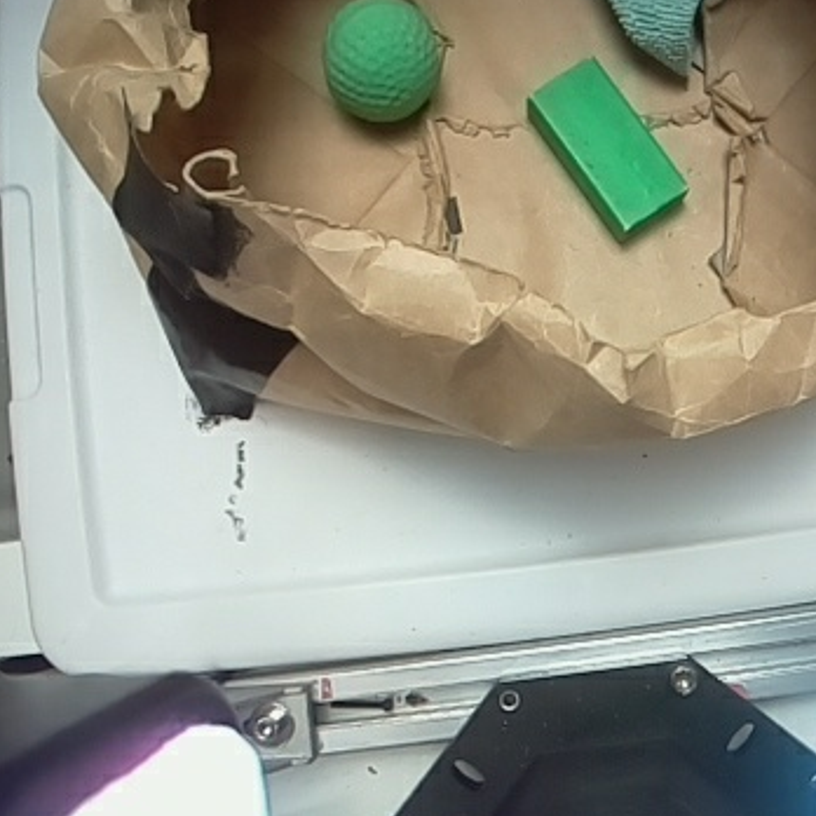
To close the gap between the green ball and the green block seen at <608, 148> by moving only the green block seen at <608, 148>, which way should the arm slide it in the image, left or right?
left
To approach the brown paper nest from the side facing the green ball, do I come in from the left or right, in the camera view?
left
Does moving the green block seen at <608, 148> to the image centre require decreasing its x-coordinate?
yes
